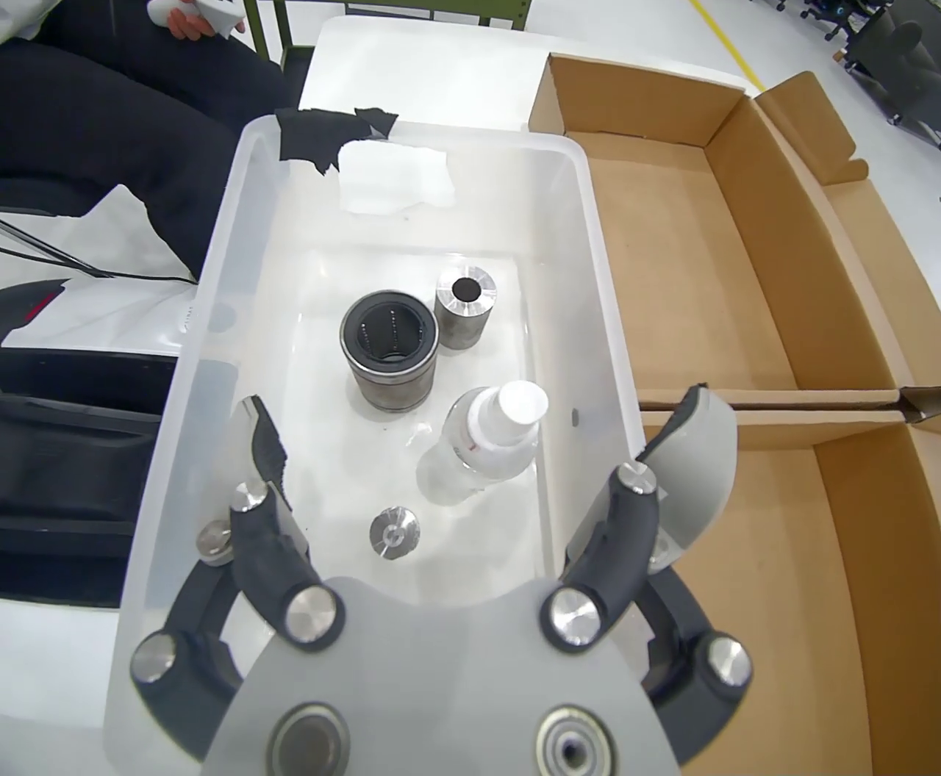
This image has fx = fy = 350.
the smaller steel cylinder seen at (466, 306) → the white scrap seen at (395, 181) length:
9.5 cm
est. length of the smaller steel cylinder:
6.0 cm
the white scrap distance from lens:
22.4 cm
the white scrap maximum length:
7.1 cm
